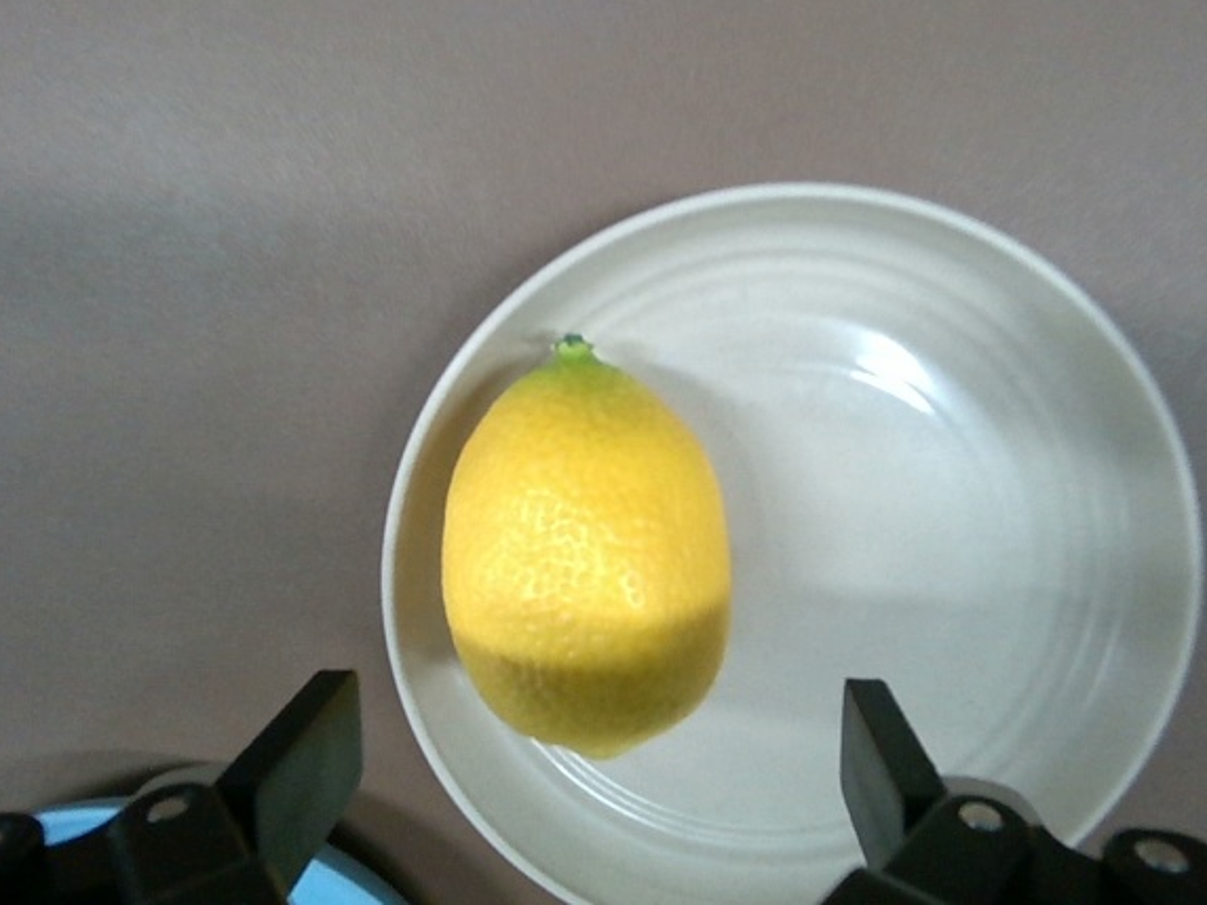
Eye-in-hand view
How wide is the yellow lemon where the fingers would close on it? Reply in plain English.
Answer: About 0.071m.
Which is nearer in depth, the beige-pink plate or the yellow lemon? Reply in plain English.
Answer: The yellow lemon sits closer.
